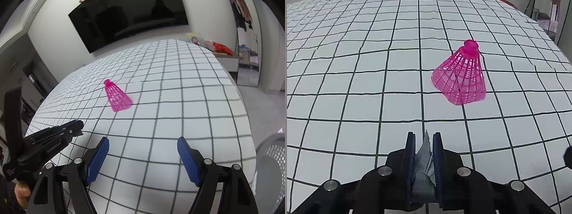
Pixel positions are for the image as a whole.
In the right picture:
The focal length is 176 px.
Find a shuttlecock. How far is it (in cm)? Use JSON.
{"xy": [459, 76], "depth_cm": 18.7}
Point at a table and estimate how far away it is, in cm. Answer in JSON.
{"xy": [309, 79], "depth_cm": 22.2}
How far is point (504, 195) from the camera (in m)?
0.062
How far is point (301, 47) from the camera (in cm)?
27.5
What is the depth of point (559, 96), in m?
0.214
